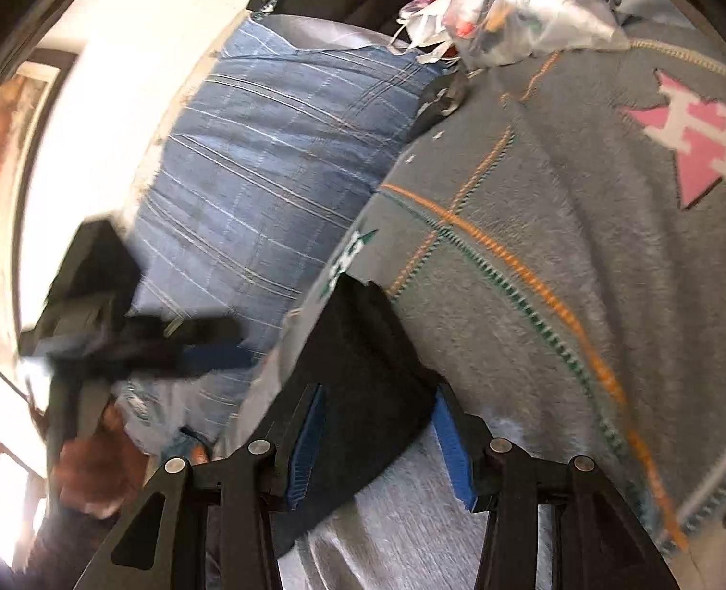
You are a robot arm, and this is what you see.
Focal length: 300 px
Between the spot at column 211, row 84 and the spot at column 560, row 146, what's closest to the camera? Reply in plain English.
The spot at column 560, row 146.
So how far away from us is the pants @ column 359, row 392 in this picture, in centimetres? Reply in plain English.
Approximately 14.5 centimetres.
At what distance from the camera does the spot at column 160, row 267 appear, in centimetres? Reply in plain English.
Roughly 51.3 centimetres from the viewpoint.
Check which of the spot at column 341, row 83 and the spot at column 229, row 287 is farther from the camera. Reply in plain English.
That would be the spot at column 229, row 287.
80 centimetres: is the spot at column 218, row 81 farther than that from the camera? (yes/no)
no
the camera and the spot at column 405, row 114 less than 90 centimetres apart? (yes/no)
yes
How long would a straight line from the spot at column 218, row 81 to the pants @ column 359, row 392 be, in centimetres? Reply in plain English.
Roughly 60.2 centimetres.
